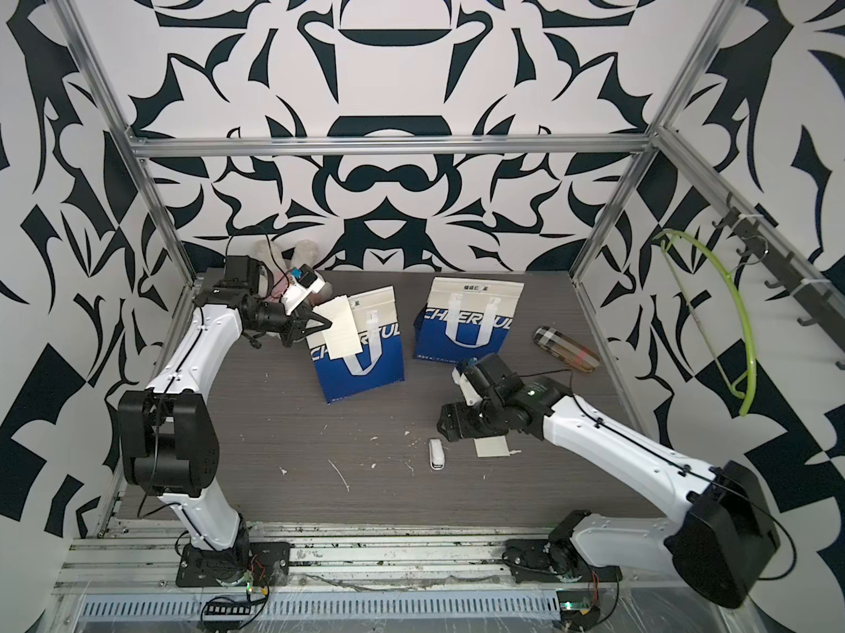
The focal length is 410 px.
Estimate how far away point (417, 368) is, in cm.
102.4
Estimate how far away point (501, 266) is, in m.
1.262
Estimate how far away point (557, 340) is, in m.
1.041
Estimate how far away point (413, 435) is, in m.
0.914
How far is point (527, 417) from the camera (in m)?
0.580
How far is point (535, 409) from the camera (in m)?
0.566
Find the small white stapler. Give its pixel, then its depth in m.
(437, 460), 0.847 m
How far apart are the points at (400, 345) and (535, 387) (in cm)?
34.9
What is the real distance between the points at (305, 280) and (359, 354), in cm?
20.8
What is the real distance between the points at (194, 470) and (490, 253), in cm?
102.3
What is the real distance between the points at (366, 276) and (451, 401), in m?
0.470
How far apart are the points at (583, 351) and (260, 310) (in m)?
0.793
